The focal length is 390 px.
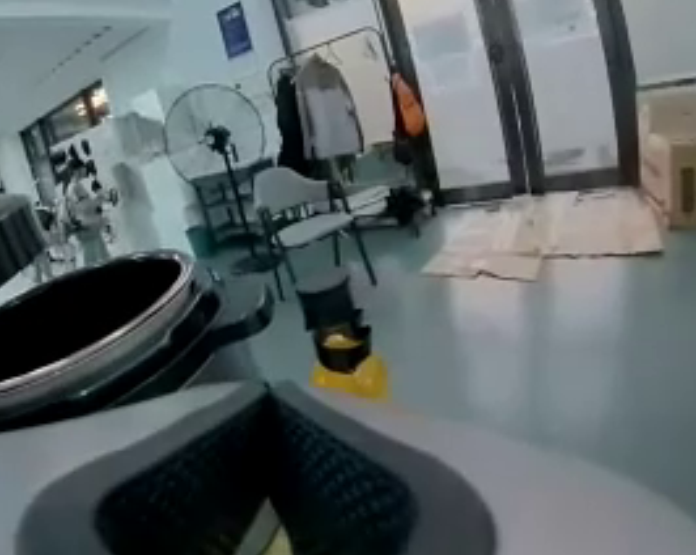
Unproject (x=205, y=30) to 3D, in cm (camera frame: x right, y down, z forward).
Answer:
(-123.5, -218.6, 290.4)

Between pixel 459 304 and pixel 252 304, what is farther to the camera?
pixel 459 304

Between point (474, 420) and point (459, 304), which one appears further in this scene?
point (459, 304)

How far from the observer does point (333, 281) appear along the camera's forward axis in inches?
9.08

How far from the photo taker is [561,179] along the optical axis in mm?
2829

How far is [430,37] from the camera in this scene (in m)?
2.668

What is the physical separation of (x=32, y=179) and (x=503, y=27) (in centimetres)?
669.7

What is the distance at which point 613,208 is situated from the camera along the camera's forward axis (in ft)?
7.890

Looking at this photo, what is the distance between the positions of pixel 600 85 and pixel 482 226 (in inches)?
52.66

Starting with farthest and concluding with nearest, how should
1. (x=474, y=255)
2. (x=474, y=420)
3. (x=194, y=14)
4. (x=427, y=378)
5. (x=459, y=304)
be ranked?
1. (x=194, y=14)
2. (x=474, y=255)
3. (x=459, y=304)
4. (x=427, y=378)
5. (x=474, y=420)

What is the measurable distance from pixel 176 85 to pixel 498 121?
2956mm

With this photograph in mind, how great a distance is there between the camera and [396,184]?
10.753ft

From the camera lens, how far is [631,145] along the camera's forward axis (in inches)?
98.85

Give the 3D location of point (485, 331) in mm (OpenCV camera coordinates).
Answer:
(585, 237, 1715)

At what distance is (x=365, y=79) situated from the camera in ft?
9.143

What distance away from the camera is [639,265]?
1.780 metres

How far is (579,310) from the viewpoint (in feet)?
5.406

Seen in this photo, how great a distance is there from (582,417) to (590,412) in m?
0.036

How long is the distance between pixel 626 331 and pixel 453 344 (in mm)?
681

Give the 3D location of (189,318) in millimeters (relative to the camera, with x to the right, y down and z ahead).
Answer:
(-90, 26, 219)

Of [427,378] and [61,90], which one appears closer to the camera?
[427,378]

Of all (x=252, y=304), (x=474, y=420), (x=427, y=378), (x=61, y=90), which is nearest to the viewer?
(x=252, y=304)

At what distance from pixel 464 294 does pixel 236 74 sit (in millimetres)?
2586
